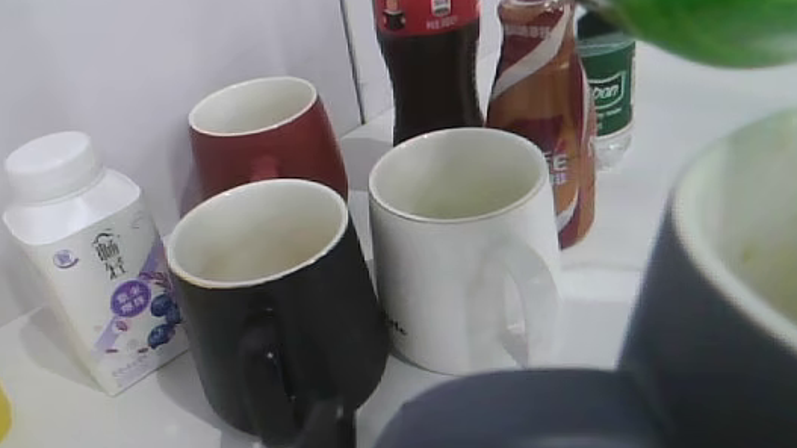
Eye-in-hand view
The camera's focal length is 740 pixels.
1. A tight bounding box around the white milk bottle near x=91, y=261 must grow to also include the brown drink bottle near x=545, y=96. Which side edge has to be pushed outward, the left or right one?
right
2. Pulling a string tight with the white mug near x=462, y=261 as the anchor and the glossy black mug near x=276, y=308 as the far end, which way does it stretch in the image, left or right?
left
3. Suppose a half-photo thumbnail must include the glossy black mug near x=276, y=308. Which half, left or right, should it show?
left
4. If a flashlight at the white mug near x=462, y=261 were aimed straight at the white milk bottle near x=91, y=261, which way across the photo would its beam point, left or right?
left
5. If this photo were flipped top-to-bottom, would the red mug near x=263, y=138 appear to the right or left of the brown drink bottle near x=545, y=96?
left
